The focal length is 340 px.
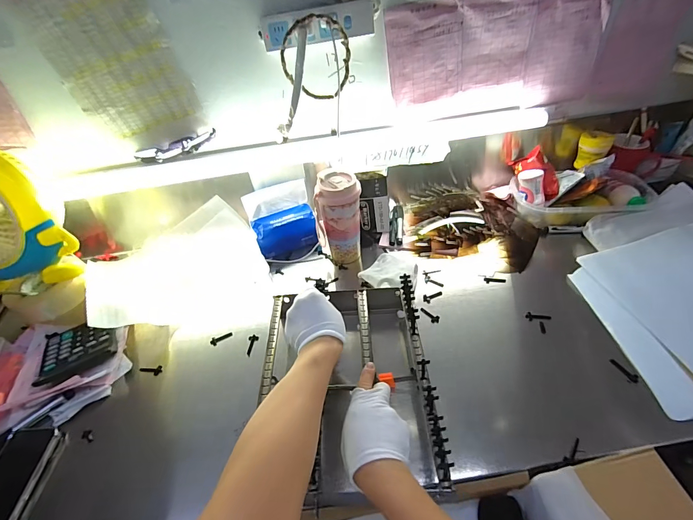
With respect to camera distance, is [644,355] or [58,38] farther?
[58,38]

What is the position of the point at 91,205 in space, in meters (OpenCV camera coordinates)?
(-0.626, -0.135, 0.830)

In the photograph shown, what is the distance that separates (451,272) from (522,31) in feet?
1.560

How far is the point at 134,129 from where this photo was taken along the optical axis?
66.9cm

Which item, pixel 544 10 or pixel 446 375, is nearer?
pixel 446 375

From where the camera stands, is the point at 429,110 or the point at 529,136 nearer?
the point at 429,110

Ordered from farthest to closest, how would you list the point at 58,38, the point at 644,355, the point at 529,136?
1. the point at 529,136
2. the point at 58,38
3. the point at 644,355

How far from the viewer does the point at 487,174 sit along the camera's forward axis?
0.869 metres

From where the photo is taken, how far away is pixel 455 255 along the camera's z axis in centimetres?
72.3

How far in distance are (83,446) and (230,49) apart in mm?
697

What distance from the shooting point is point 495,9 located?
612 mm

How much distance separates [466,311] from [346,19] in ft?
1.789

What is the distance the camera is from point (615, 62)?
691mm

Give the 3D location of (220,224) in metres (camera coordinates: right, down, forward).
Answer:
(-0.300, -0.084, 0.804)

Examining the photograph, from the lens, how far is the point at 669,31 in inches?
26.51

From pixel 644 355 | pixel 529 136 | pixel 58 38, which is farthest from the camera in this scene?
pixel 529 136

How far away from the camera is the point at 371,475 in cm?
35.1

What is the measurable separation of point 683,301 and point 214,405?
80.6cm

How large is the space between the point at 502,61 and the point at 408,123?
0.683 feet

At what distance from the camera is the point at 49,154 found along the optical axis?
657 mm

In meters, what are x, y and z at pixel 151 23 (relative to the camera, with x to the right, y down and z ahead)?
(-0.330, -0.399, 0.569)

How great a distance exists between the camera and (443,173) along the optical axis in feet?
3.365

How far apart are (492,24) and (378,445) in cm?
72.9
